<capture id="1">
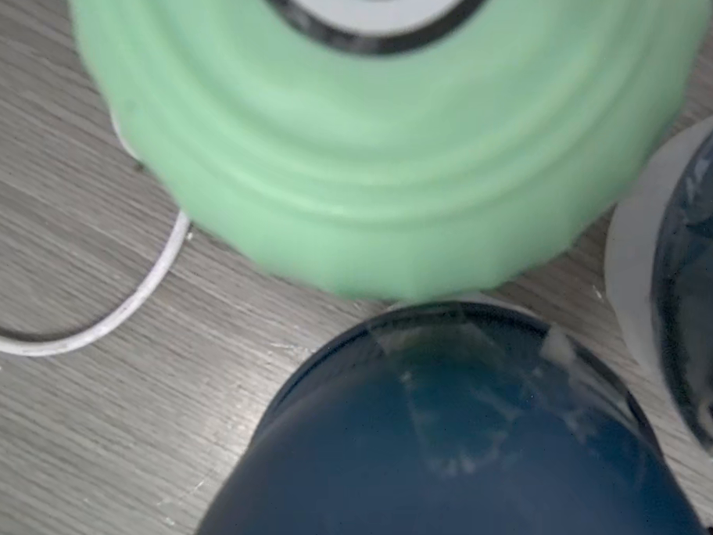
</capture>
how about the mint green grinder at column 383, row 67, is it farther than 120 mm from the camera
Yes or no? no
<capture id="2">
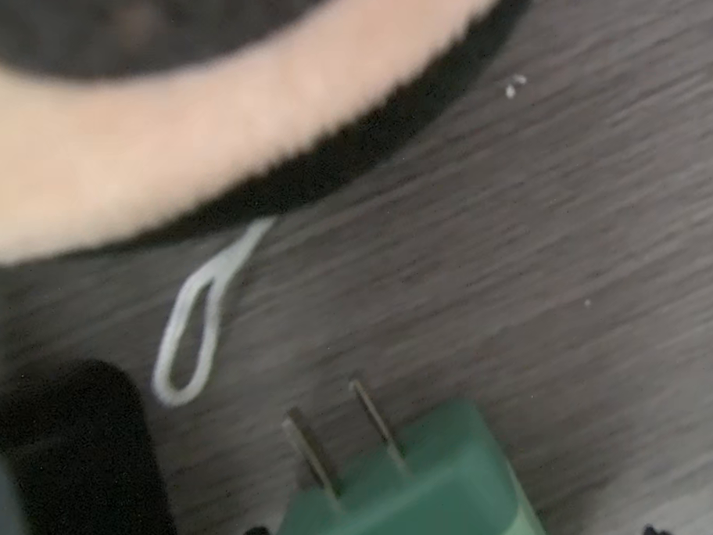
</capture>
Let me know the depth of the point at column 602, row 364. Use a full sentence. Seen from the camera, the point at column 602, row 364 lies at a depth of 98 mm.
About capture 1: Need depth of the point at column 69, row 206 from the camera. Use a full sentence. From the lens, the point at column 69, row 206 is about 188 mm away.
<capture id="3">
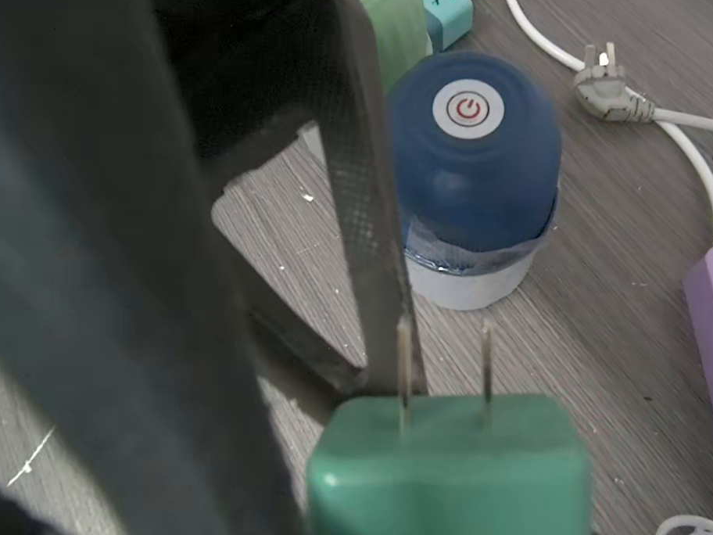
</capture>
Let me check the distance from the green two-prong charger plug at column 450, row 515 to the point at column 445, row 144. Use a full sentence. The point at column 445, row 144 lies at a distance from the green two-prong charger plug at column 450, row 515 of about 160 mm.
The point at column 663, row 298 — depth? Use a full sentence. The distance from the camera to the point at column 663, row 298 comes out to 274 mm.
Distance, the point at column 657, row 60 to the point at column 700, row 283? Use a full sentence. In the real scene, the point at column 657, row 60 and the point at column 700, row 283 are separated by 179 mm, point to point.
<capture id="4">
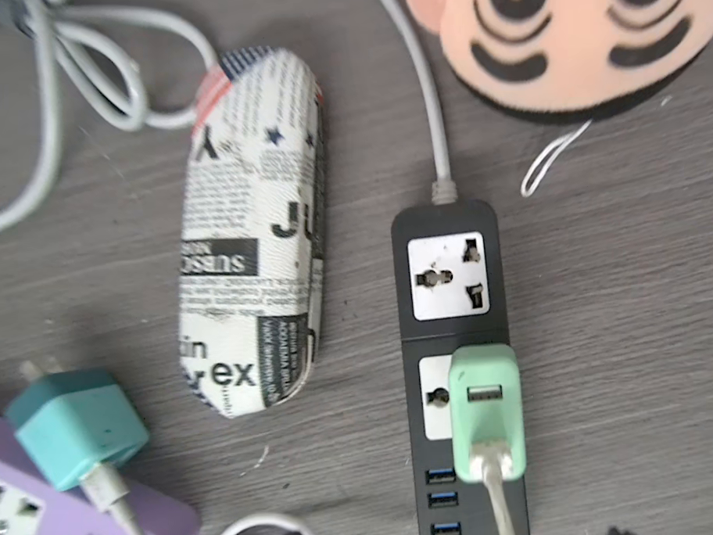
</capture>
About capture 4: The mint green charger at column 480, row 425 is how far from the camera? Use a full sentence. The mint green charger at column 480, row 425 has a depth from the camera of 180 mm.
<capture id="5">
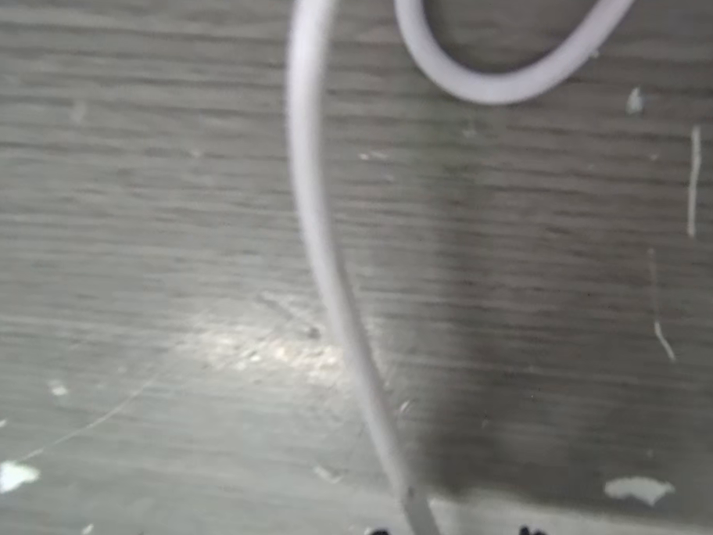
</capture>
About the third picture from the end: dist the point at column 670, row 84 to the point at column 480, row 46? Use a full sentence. Measured point to point, the point at column 670, row 84 and the point at column 480, row 46 are 140 mm apart.
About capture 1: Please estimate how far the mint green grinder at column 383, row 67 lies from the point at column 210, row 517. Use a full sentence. The actual distance between the mint green grinder at column 383, row 67 and the point at column 210, row 517 is close to 59 mm.
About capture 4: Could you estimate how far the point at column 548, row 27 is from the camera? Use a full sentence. The range from the camera to the point at column 548, row 27 is 180 mm.
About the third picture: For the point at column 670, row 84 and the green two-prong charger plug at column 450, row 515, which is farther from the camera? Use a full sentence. Of the point at column 670, row 84 and the green two-prong charger plug at column 450, row 515, the camera is farther from the point at column 670, row 84.
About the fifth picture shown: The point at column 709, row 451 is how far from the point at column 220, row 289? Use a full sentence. The estimated distance from the point at column 709, row 451 to the point at column 220, row 289 is 94 mm.
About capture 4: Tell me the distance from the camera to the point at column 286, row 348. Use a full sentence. From the lens, the point at column 286, row 348 is about 249 mm away.
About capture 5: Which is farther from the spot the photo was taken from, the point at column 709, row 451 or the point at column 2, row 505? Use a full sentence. Between the point at column 2, row 505 and the point at column 709, row 451, the one that lies farther from the camera is the point at column 2, row 505.
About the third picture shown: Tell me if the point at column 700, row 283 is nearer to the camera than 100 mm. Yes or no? no
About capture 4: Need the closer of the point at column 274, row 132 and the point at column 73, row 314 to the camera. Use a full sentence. Between the point at column 274, row 132 and the point at column 73, row 314, the one that comes first in depth is the point at column 274, row 132.
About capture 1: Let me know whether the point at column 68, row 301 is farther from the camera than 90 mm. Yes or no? yes
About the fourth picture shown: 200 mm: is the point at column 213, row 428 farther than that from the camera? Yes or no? yes
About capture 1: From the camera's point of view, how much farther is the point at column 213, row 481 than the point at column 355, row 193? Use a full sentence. Along the optical axis, the point at column 213, row 481 is offset behind the point at column 355, row 193 by 132 mm.
